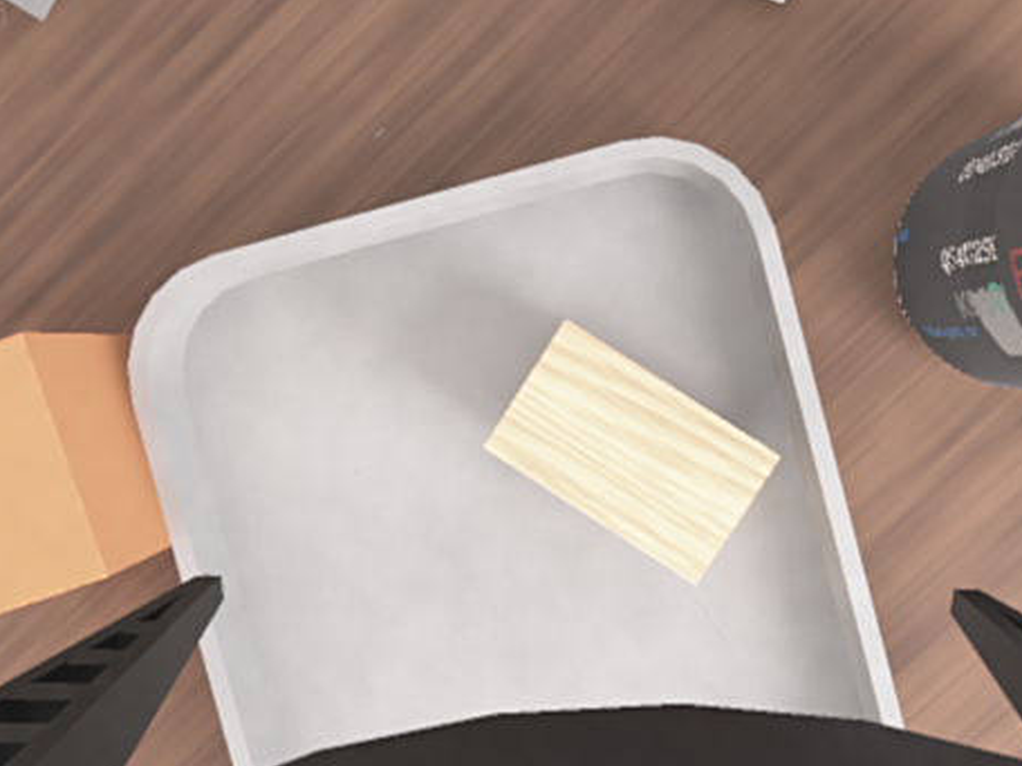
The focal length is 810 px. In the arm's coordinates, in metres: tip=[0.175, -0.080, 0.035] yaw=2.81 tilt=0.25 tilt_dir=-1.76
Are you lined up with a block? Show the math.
Block: at (630, 451)
Where the gripper would land: (585, 484)
Offset right in the image ~ 0.012 m
Offset up in the image ~ 0.009 m
Image right, in the arm's axes = (cos(yaw), sin(yaw)) = (cos(2.81), sin(2.81)) = (-0.946, 0.326)
Image up, in the arm's axes = (-sin(yaw), cos(yaw)) = (-0.326, -0.946)
Move = offset right * image right + offset up * image up = 0.012 * (-0.946, 0.326) + 0.009 * (-0.326, -0.946) = (-0.014, -0.005) m
Goal = tip + move = (0.175, -0.080) + (-0.014, -0.005) = (0.161, -0.085) m
Distance to move = sqrt((-0.014)**2 + (-0.005)**2) = 0.015 m
Lined up (within 0.02 m)? 0.015 < 0.02, so yes
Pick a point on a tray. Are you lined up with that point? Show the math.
Tray: at (444, 549)
Where the gripper would land: (585, 484)
Offset right in the image ~ -0.042 m
Offset up in the image ~ -0.026 m
Image right, in the arm's axes = (cos(yaw), sin(yaw)) = (cos(2.81), sin(2.81)) = (-0.946, 0.326)
Image up, in the arm's axes = (-sin(yaw), cos(yaw)) = (-0.326, -0.946)
Move = offset right * image right + offset up * image up = -0.042 * (-0.946, 0.326) + (-0.026) * (-0.326, -0.946) = (0.048, 0.011) m
Goal = tip + move = (0.175, -0.080) + (0.048, 0.011) = (0.223, -0.069) m
Distance to move = sqrt(0.048**2 + 0.011**2) = 0.049 m
Lined up (within 0.02 m)? 0.049 >= 0.02, so no
